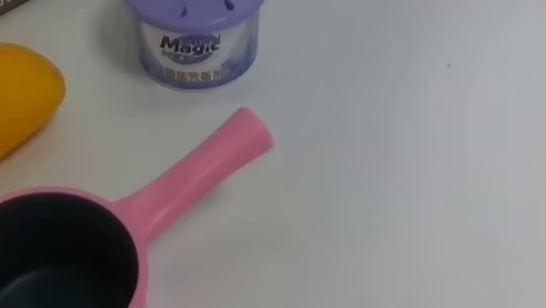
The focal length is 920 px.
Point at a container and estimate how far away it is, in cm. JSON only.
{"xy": [196, 5], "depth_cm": 45.5}
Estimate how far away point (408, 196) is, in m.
0.45
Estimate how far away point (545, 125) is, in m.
0.47
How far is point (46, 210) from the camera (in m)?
0.40
